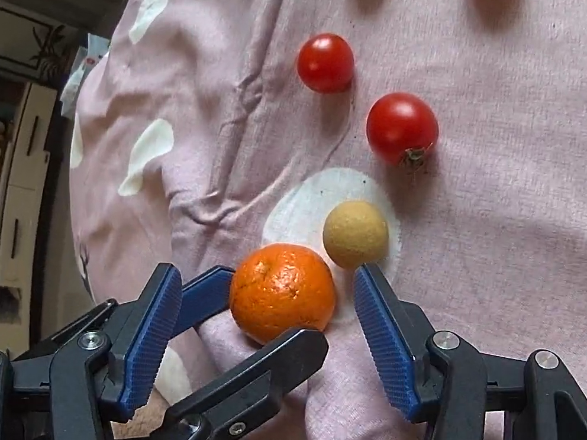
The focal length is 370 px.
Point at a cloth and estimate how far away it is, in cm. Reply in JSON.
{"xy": [573, 217], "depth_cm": 8.9}
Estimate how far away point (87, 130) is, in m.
0.372
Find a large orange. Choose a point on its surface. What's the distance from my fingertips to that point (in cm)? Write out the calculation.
Where the fingertips would meet: pixel (271, 276), depth: about 12.9 cm
Large orange: pixel (284, 286), depth: about 12.6 cm
Ahead = object depth - fingertip depth = 12.6 - 12.9 = -0.3 cm
Right of the fingertips: about 0.5 cm
Down from the fingertips: about 0.3 cm
Straight-line distance = sqrt(ahead^2 + right^2 + down^2) = sqrt((-0.3)^2 + 0.5^2 + 0.3^2) = 0.7 cm
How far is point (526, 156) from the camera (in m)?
0.106
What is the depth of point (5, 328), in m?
1.582
